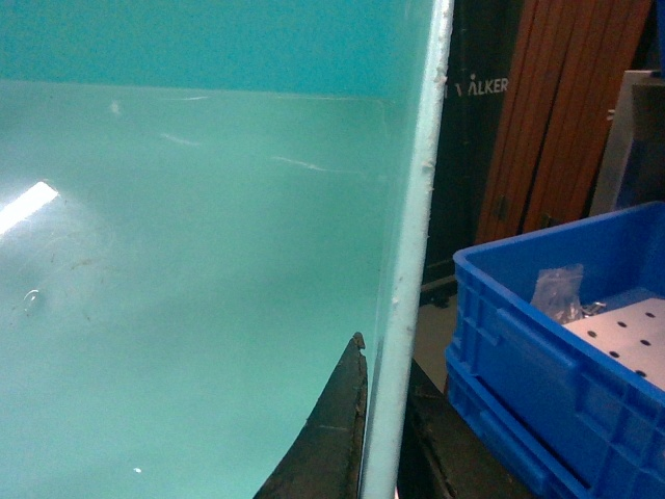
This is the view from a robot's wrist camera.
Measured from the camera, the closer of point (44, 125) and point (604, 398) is point (44, 125).
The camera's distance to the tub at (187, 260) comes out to eighteen centimetres.
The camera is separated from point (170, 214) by eighteen centimetres.
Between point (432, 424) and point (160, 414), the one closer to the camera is point (432, 424).
